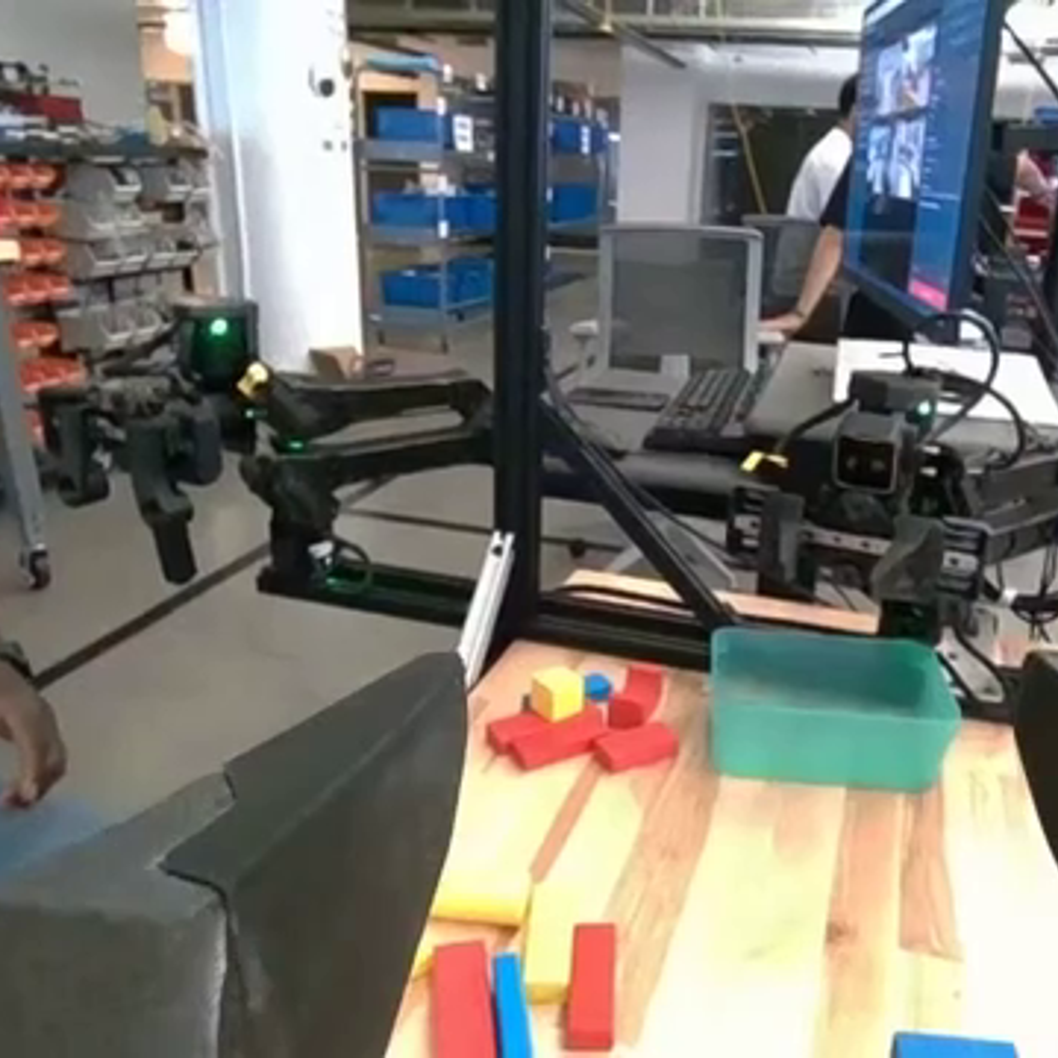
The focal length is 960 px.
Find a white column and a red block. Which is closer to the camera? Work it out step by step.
White column: at (274, 48), depth ≈ 324.3 cm
Red block: at (456, 968), depth ≈ 51.7 cm
Depths: 51.7 < 324.3
Closer to the camera: red block
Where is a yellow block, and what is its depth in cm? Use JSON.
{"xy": [556, 680], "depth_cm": 75.2}
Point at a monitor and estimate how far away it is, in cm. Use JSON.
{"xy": [927, 133], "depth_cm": 108.6}
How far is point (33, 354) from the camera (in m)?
3.163
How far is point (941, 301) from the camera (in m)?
1.022
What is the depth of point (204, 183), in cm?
368.8
